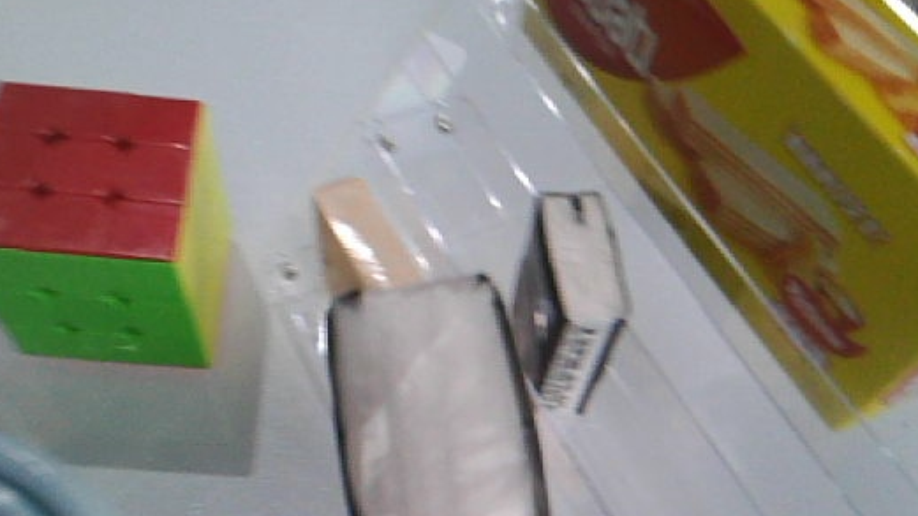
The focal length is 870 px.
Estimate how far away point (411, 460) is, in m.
0.09
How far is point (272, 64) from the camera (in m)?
0.54
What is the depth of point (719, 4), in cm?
25.1
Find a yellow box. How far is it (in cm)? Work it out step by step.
Pixel: (781, 103)
Opposite edges: (670, 211), (905, 27)
Span in pixels = √((905 - 670)² + (211 - 27)²) = 298 px
Real span ≈ 9.0 cm
Depth = focal length · real span / span in pixels = 870 · 9.0 / 298 = 26.3 cm
